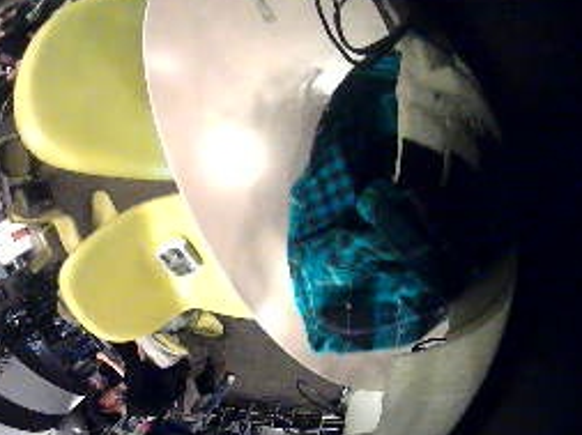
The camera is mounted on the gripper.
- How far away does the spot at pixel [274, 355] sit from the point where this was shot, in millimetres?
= 1368
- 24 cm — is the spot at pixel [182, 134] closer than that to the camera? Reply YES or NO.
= YES.
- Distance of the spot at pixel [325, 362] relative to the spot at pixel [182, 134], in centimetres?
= 28.7
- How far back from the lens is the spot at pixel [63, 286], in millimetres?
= 155
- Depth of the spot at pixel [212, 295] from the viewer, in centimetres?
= 55.8
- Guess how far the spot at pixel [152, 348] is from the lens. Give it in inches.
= 26.2
